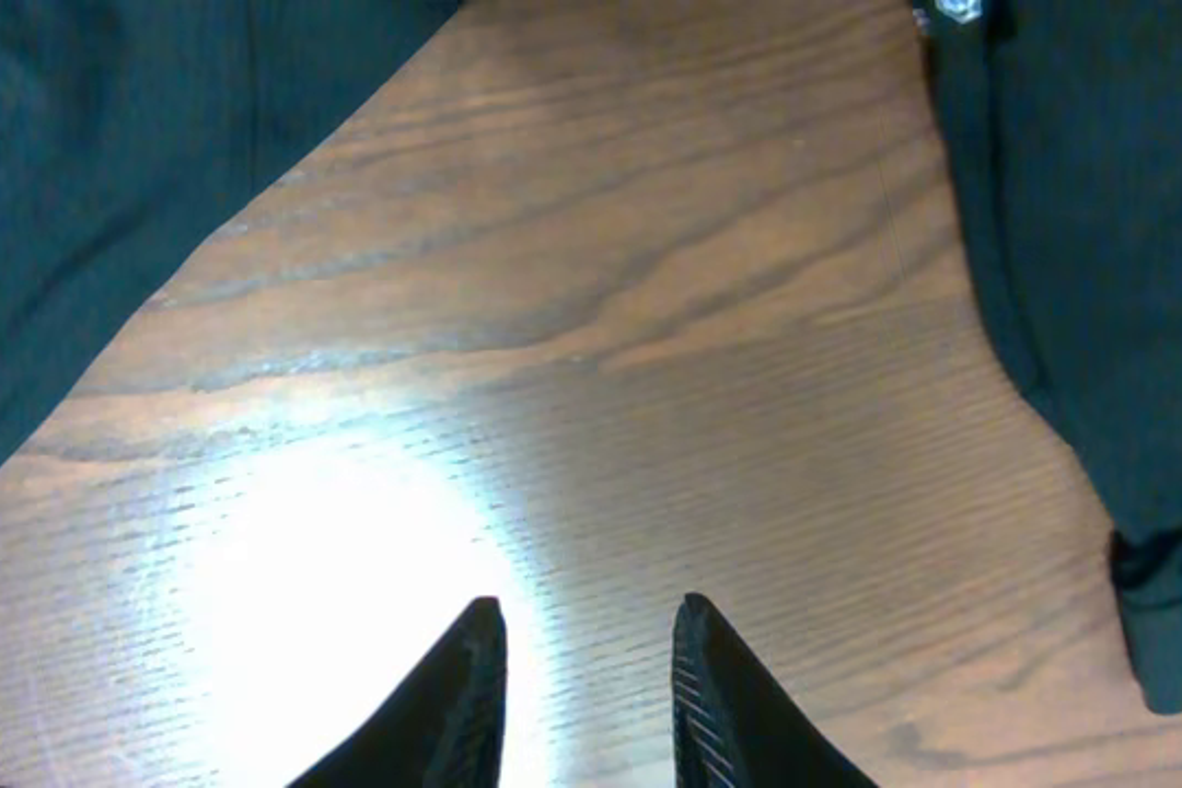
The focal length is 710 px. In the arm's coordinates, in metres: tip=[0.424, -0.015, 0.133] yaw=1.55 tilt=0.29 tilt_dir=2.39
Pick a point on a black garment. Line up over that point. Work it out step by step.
Black garment: pixel (1115, 101)
Going straight down, the gripper lands at: (506, 407)
Error right in the image ~ 0.191 m
Error up in the image ~ 0.097 m
Image right, in the arm's axes = (cos(yaw), sin(yaw)) = (cos(1.55), sin(1.55)) = (0.021, 1.000)
Image up, in the arm's axes = (-sin(yaw), cos(yaw)) = (-1.000, 0.021)
Move = error right * image right + error up * image up = 0.191 * (0.021, 1.000) + 0.097 * (-1.000, 0.021) = (-0.093, 0.193) m
Goal = tip + move = (0.424, -0.015) + (-0.093, 0.193) = (0.331, 0.178) m
Length of the move = sqrt((-0.093)**2 + 0.193**2) = 0.214 m
Lined up before the move (within 0.02 m)? 0.214 >= 0.02, so no
